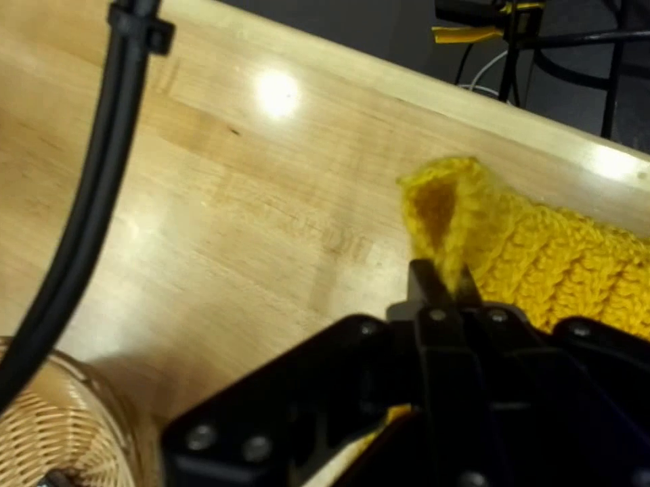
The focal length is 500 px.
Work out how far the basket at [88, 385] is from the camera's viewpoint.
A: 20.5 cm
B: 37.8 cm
A
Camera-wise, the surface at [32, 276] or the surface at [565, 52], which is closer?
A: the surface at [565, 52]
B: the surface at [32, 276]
B
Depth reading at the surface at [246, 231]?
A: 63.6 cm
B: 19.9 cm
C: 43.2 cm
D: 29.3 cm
D
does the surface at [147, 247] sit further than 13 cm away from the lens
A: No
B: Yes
B
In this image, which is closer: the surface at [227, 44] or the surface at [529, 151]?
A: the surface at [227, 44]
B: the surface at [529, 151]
B
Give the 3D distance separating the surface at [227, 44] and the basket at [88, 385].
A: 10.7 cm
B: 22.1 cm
B
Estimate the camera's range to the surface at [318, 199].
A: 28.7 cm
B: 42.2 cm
A
